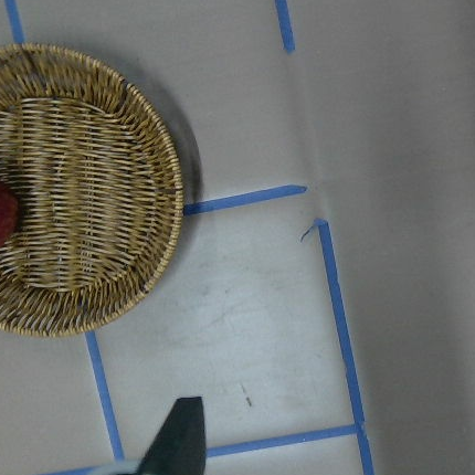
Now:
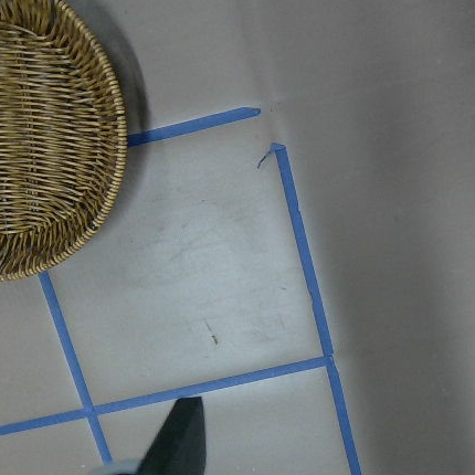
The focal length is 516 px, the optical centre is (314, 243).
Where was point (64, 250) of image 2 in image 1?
[114, 310]
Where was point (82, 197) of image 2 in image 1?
[133, 260]
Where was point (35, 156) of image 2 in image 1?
[93, 221]
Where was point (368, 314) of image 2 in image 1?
[399, 385]
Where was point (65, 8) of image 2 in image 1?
[136, 92]
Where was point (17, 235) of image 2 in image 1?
[68, 293]
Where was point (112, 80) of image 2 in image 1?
[173, 157]
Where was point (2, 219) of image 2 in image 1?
[56, 277]
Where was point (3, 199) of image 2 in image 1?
[59, 259]
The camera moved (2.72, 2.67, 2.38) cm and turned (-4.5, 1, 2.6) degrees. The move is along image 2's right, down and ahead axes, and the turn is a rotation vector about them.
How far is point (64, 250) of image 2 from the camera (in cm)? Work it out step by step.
Same point in image 1: (114, 310)
Lens distortion: small
With the camera's turn undone = (114, 310) rotated by (4.5, -1, -2.6) degrees = (108, 279)
Disparity in x = 108 - 64 = 44 px
Pixels from centre = 108 - 314 = -206 px
Depth = (focal length * move right - pixels from centre * move ahead) / disparity = (516 * 2.72 - (-206) * 2.38) / 44 = (1403.52 - (-490.28)) / 44 = 1893.8 / 44 = 43.0 cm
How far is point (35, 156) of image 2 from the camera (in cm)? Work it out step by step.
Same point in image 1: (93, 221)
Lens distortion: small
With the camera's turn undone = (93, 221) rotated by (4.5, -1, -2.6) degrees = (79, 190)
Disparity in x = 79 - 35 = 44 px
Pixels from centre = 79 - 314 = -235 px
Depth = (focal length * move right - pixels from centre * move ahead) / disparity = (516 * 2.72 - (-235) * 2.38) / 44 = (1403.52 - (-559.3)) / 44 = 1962.82 / 44 = 44.6 cm
